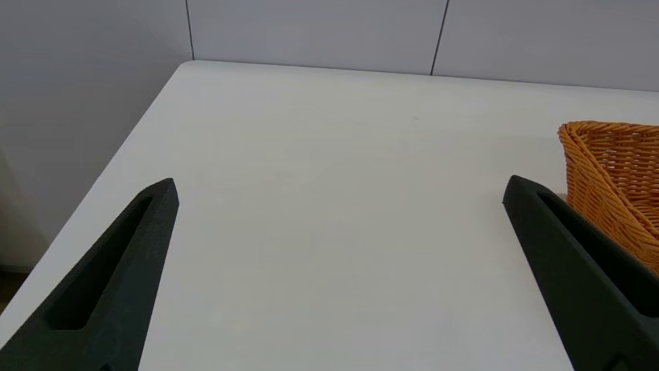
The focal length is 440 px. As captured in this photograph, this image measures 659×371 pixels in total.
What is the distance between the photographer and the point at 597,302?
0.279 feet

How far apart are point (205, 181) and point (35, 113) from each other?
529mm

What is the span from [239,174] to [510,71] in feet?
1.599

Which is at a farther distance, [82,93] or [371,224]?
[82,93]

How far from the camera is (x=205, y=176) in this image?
461 mm

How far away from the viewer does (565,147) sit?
0.418 metres

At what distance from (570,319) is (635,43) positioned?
76.3cm

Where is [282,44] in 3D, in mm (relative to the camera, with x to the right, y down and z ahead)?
(-73, -216, 683)

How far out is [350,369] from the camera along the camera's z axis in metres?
0.306

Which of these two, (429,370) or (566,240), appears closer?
(566,240)

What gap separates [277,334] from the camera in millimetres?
322

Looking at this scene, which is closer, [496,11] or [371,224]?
[371,224]

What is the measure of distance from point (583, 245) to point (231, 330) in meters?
0.276

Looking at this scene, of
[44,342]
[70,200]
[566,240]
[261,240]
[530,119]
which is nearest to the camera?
[44,342]

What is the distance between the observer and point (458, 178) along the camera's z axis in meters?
0.502

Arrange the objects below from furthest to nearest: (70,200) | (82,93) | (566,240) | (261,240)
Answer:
(70,200) > (82,93) > (261,240) > (566,240)

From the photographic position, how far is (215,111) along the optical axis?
0.570 meters

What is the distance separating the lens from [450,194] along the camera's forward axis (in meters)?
0.478

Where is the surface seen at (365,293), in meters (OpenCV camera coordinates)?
(0.030, 0.090, 0.361)

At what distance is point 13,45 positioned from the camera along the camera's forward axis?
0.697m

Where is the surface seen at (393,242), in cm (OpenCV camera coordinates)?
(6.0, 5.4, 41.1)

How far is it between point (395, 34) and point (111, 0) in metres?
0.426

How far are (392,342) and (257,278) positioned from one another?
12.2 cm
